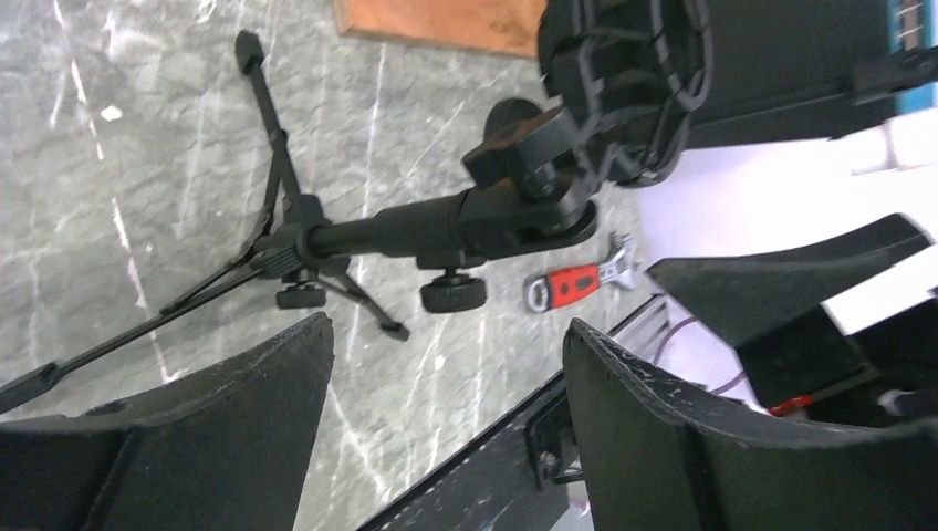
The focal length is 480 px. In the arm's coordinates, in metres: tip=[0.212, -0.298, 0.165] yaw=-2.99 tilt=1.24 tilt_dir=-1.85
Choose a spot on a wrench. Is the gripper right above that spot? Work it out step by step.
Wrench: at (558, 288)
Going straight down, the gripper lands at: (229, 327)
Offset right in the picture: about 0.297 m
Offset up in the picture: about 0.047 m
Picture right, in the arm's axes = (cos(yaw), sin(yaw)) = (cos(-2.99), sin(-2.99)) = (-0.989, -0.151)
Picture up, in the arm's axes = (-sin(yaw), cos(yaw)) = (0.151, -0.989)
Move = offset right * picture right + offset up * picture up = 0.297 * (-0.989, -0.151) + 0.047 * (0.151, -0.989) = (-0.287, -0.091) m
Goal = tip + move = (0.212, -0.298) + (-0.287, -0.091) = (-0.075, -0.389) m
Length of the move = sqrt((-0.287)^2 + (-0.091)^2) = 0.301 m
Lined up (within 0.02 m)? 0.301 >= 0.02, so no
